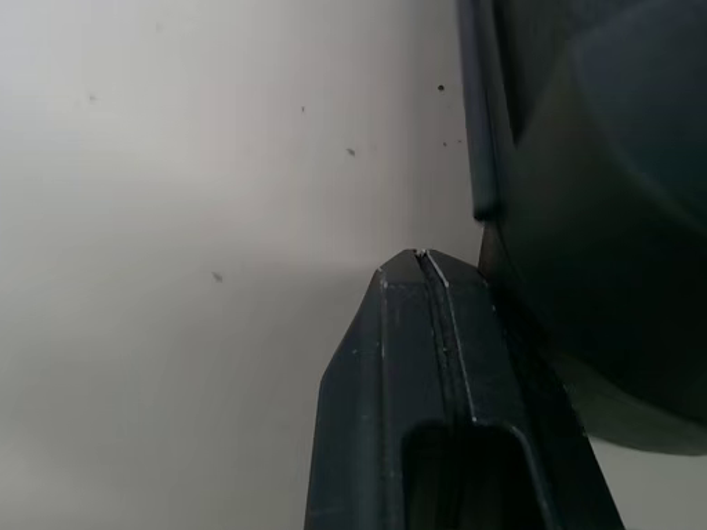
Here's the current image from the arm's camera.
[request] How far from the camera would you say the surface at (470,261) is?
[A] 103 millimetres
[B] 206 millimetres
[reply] A
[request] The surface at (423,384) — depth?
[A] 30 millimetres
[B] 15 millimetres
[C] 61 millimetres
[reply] C
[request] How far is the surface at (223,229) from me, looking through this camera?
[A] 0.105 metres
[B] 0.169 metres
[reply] A
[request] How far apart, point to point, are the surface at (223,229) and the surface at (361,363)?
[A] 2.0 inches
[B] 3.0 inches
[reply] A
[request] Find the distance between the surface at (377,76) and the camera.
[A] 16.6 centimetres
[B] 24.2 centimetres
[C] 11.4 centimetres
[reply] C
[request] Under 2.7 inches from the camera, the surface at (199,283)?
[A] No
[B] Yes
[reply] A
